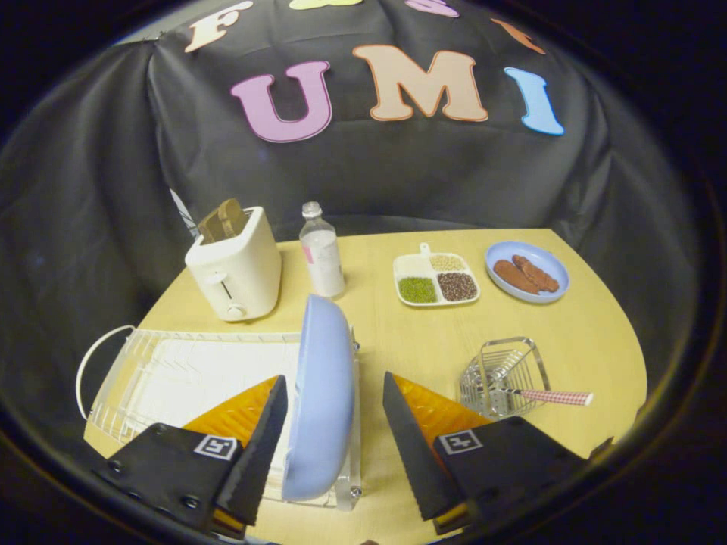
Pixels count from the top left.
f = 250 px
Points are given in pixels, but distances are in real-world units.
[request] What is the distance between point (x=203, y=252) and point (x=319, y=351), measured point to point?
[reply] Approx. 14.2 in
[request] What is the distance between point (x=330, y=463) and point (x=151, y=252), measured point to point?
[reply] Approx. 34.0 in
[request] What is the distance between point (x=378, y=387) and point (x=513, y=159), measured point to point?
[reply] Approx. 30.6 in
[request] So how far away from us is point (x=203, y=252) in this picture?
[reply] Approx. 14.0 in
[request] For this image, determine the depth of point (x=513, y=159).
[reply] Approx. 22.7 in
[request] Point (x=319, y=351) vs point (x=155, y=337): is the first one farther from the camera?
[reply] No
